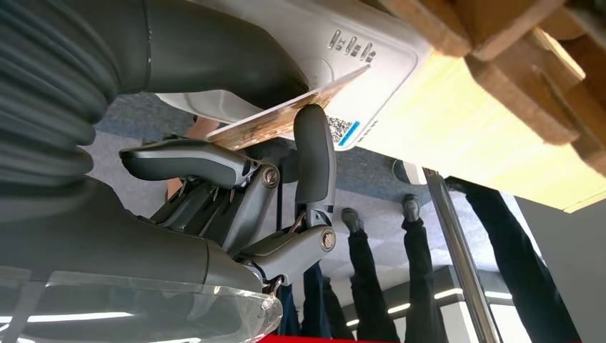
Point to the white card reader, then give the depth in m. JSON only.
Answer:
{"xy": [344, 50], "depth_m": 0.140}

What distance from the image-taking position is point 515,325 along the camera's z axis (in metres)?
2.957

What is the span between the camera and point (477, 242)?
2.633 metres

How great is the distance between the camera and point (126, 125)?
1.310 metres

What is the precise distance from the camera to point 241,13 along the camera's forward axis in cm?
12.8

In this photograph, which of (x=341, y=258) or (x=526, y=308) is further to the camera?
(x=341, y=258)

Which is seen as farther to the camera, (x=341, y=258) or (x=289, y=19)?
(x=341, y=258)

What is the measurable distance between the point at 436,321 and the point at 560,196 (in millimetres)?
1406

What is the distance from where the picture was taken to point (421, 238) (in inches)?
72.68

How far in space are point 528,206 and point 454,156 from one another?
79.8 centimetres

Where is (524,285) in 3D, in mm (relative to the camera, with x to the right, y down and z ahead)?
(849, 422, 1167)

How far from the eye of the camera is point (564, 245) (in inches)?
30.23

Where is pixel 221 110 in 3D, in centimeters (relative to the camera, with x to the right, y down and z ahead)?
(-4.4, -3.5, 16.7)

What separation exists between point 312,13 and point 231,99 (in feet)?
0.197

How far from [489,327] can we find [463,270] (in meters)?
0.210

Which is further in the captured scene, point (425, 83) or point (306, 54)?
point (425, 83)

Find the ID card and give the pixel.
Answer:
(286, 118)

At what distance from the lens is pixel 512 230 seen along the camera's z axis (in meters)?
1.338

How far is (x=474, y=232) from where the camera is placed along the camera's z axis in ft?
8.019
